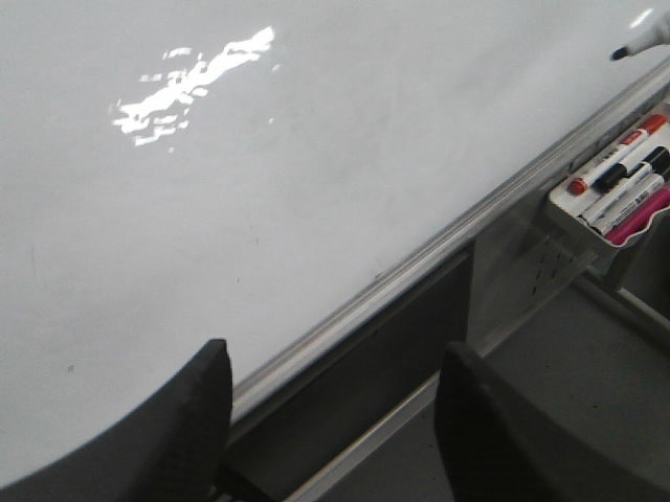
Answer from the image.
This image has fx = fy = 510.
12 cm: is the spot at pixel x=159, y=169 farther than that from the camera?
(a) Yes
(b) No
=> (a)
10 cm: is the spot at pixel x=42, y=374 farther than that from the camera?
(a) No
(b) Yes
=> (b)
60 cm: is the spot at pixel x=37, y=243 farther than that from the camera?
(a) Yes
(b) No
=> (b)
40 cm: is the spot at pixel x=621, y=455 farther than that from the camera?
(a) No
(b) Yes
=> (b)
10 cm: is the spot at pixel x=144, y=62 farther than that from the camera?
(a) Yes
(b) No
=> (a)
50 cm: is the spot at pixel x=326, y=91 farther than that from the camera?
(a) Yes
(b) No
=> (b)
